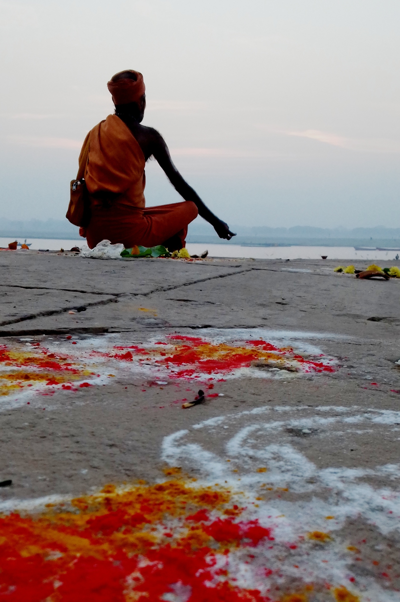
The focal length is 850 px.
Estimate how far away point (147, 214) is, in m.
4.27
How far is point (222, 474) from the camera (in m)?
1.98
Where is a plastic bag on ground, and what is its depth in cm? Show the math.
Pixel: (103, 251)
Edge pixels: (81, 252), (123, 250)
Size in the image = sqrt((123 - 81)**2 + (252 - 250)**2) = 42 px
True size ~ 19.8 cm
Distance from the camera = focal length * true size / size in the image = 850 * 19.8 / 42 = 400.7 cm
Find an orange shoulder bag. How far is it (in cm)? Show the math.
Pixel: (80, 193)
Edge pixels: (77, 224), (87, 135)
Size in the image = sqrt((87 - 77)**2 + (224 - 135)**2) = 90 px
True size ~ 42.9 cm
Distance from the camera = focal length * true size / size in the image = 850 * 42.9 / 90 = 405.2 cm
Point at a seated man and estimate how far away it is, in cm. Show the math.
Pixel: (128, 177)
Edge pixels: (108, 83), (155, 244)
Size in the image = sqrt((155 - 108)**2 + (244 - 83)**2) = 168 px
True size ~ 80.4 cm
Distance from the camera = focal length * true size / size in the image = 850 * 80.4 / 168 = 406.8 cm
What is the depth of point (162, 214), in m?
4.30
